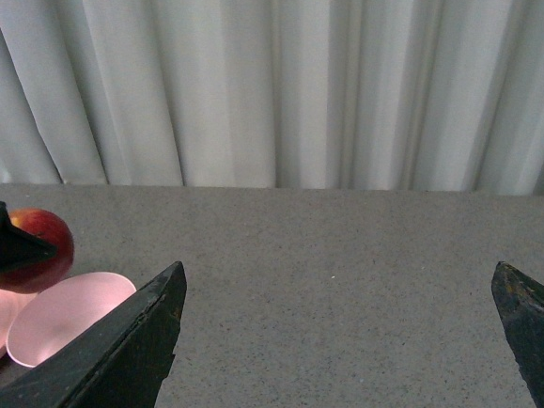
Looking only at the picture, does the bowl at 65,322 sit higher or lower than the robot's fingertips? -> lower
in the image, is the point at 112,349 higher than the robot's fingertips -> no
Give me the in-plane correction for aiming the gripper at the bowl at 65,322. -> left by 27.4 cm / down by 27.1 cm
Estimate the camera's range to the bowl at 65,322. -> 41.7 cm
